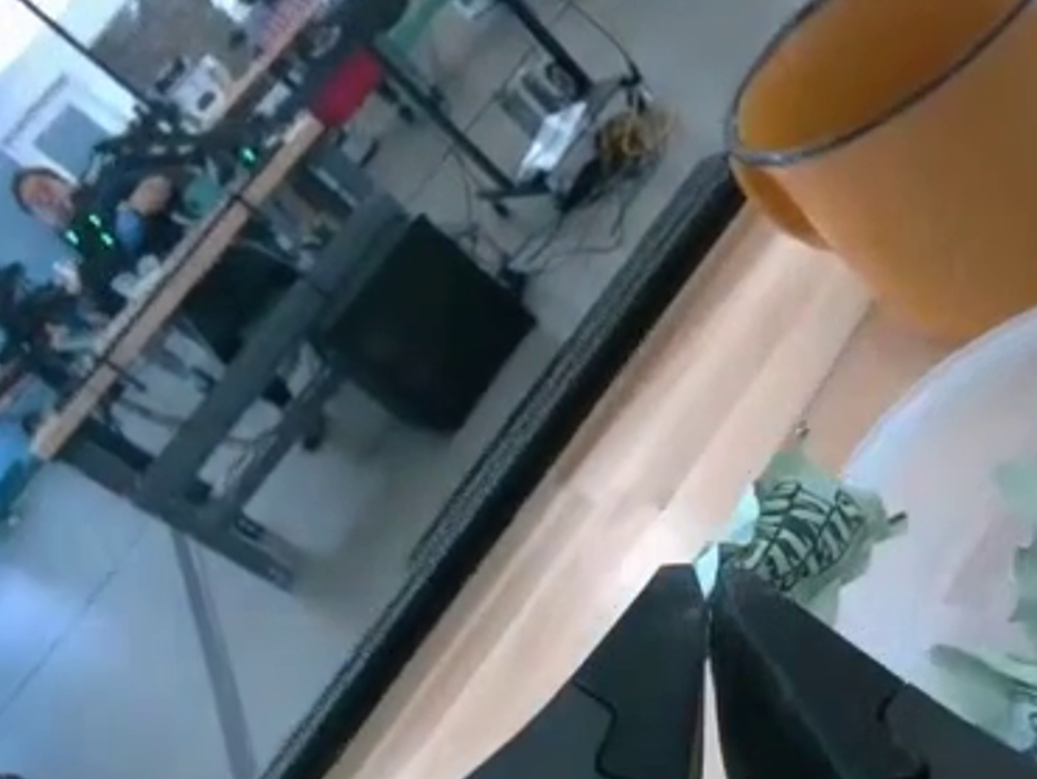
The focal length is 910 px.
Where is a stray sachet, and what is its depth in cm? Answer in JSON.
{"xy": [805, 528], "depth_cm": 13.0}
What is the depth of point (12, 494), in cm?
375.1
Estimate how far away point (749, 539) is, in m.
0.128
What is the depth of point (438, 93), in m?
3.592
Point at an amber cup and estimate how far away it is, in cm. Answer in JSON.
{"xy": [943, 147], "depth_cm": 23.9}
